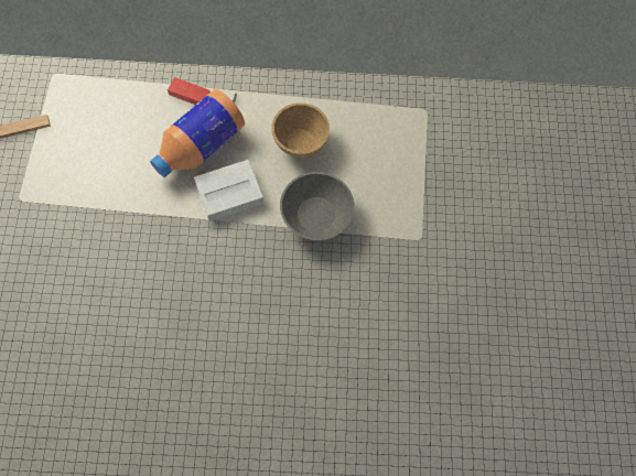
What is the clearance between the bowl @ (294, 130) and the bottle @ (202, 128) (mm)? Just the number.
39
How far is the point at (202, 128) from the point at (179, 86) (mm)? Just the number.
120
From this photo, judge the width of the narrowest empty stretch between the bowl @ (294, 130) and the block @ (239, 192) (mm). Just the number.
45
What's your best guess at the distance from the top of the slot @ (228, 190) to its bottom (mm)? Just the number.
4
